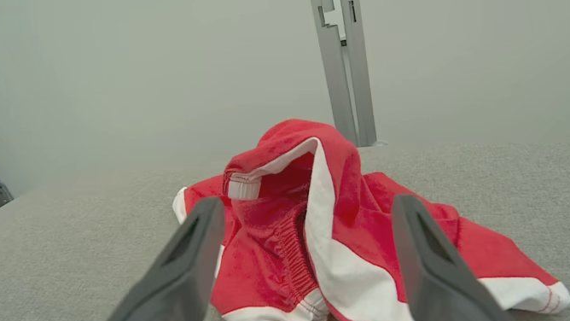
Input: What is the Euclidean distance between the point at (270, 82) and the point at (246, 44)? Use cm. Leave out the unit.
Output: 8.3
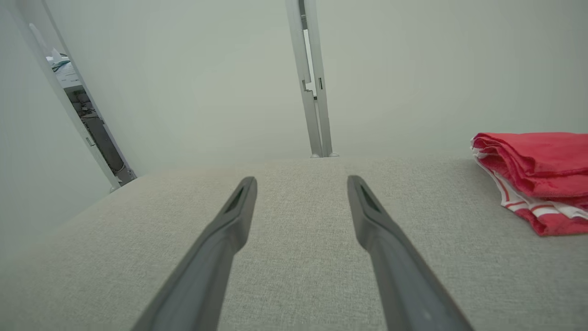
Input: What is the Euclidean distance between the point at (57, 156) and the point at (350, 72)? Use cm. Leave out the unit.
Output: 103.1
